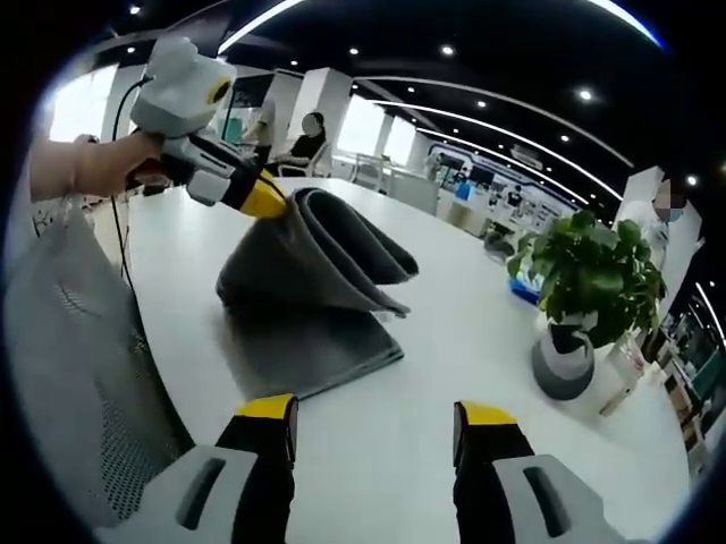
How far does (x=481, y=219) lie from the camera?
308.6 centimetres

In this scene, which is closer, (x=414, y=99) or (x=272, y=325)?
(x=272, y=325)

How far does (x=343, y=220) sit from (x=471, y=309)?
12.95 inches

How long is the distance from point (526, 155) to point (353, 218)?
6.211m

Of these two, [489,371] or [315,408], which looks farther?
[489,371]

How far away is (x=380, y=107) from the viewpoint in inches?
180.37

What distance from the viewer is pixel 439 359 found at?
30.2 cm

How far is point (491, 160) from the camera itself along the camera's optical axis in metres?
4.805

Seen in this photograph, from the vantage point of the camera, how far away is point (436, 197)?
6.236ft

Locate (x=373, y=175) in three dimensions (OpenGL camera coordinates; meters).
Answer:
(0.026, 1.523, -3.009)

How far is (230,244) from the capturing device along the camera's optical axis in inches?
15.85

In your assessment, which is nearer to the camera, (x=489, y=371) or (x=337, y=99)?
(x=489, y=371)

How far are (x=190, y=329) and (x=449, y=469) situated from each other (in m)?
0.317

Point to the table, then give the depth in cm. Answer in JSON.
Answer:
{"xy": [454, 340], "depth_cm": 34.8}

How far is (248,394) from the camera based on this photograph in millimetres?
186

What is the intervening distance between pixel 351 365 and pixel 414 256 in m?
0.403

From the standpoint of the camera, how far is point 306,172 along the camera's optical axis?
2180mm

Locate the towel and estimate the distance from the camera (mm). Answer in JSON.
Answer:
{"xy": [312, 272], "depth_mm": 218}

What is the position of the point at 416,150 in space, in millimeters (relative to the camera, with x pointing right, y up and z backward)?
(1173, 3572, -5441)
